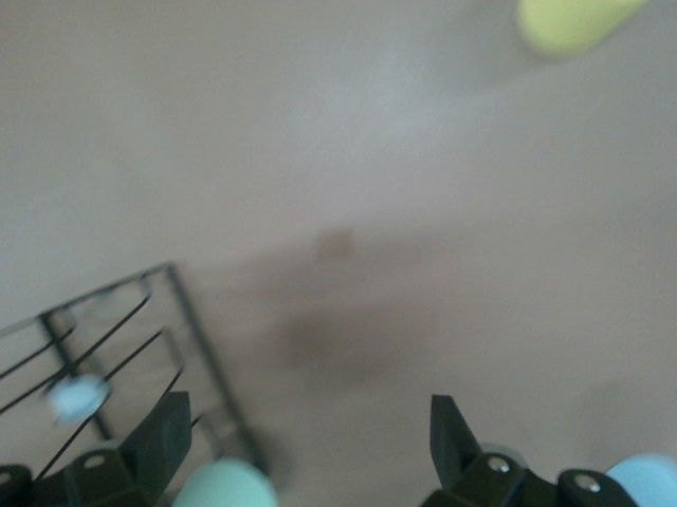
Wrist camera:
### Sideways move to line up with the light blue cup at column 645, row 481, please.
Right 273 mm.

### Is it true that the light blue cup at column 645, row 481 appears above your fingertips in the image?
No.

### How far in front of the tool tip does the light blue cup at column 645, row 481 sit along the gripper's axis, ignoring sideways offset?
165 mm.

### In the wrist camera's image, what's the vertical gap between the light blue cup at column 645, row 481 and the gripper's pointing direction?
Down 155 mm.

